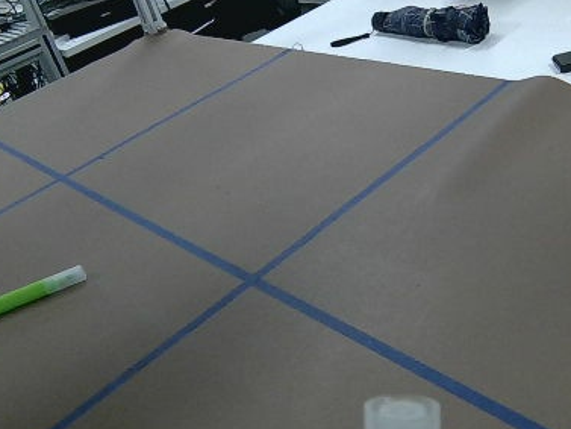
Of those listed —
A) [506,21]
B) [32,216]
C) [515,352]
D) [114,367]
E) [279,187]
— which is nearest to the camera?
[515,352]

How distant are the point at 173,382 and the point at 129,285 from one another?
15.2 centimetres

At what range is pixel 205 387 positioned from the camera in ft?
1.716

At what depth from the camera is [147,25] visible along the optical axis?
1333mm

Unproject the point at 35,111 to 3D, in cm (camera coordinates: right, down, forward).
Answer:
(-40.6, -16.9, 116.8)

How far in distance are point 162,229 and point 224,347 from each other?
0.704 feet

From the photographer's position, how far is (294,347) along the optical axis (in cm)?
52.9

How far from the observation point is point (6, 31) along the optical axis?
1.811m

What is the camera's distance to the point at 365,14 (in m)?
1.441

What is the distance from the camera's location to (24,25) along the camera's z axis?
5.940 feet

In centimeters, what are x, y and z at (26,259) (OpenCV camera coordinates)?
(-26.9, 4.7, 75.8)

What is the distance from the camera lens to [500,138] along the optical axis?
688 millimetres

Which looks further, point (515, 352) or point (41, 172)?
point (41, 172)

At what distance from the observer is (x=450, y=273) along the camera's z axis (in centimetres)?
54.5

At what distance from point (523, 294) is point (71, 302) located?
40.5cm

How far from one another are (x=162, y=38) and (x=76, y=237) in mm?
663

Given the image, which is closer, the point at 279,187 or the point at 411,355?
the point at 411,355

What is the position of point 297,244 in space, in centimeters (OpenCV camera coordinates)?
(1.1, 2.7, 63.8)

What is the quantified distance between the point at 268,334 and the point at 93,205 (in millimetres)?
358

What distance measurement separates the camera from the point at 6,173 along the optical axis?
976 millimetres

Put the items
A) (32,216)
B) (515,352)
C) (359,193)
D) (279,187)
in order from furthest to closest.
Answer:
(32,216) > (279,187) > (359,193) > (515,352)

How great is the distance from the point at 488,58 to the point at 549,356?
75.0 cm

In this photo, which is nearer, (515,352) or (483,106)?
(515,352)
